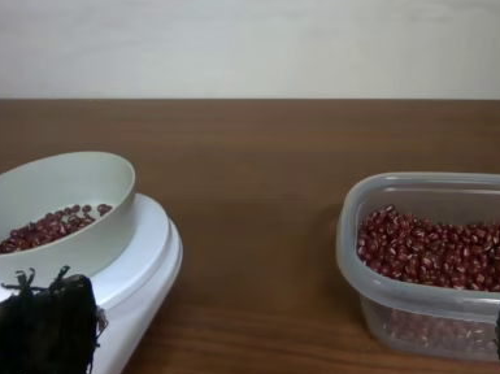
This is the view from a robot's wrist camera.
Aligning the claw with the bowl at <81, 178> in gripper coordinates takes 19 centimetres left and 10 centimetres down.
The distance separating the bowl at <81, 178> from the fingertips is 31 centimetres.
